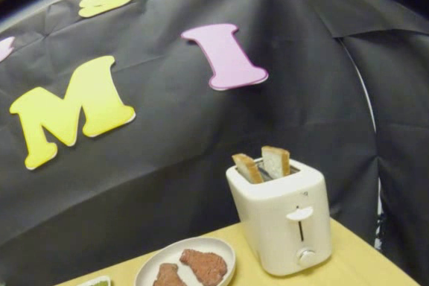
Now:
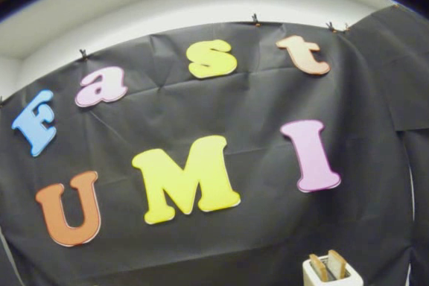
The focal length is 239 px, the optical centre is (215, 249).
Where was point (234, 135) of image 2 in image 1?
[124, 52]
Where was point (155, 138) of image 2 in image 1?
[34, 79]
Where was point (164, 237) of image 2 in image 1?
[52, 181]
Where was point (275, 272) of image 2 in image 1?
[199, 198]
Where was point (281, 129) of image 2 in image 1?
[183, 35]
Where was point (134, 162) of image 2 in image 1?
[12, 109]
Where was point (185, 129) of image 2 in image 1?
[67, 61]
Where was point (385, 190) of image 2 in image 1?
[331, 90]
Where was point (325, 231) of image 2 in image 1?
[258, 138]
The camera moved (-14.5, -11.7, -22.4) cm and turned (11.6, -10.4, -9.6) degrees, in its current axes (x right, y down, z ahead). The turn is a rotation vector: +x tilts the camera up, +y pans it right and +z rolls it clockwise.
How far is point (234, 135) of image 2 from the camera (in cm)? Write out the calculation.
Same point in image 1: (124, 52)
Lens distortion: too large to triangulate
Depth ≈ 77.9 cm
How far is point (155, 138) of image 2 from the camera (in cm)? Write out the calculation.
Same point in image 1: (34, 79)
Lens distortion: too large to triangulate
Depth ≈ 78.2 cm
